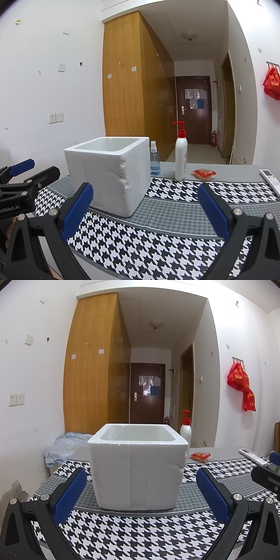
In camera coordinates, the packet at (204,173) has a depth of 0.408 meters.
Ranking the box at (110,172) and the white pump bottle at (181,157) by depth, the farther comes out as the white pump bottle.
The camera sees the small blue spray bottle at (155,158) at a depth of 0.486 meters.
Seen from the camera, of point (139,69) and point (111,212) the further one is point (139,69).
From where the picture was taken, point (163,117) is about 2.341 meters away.
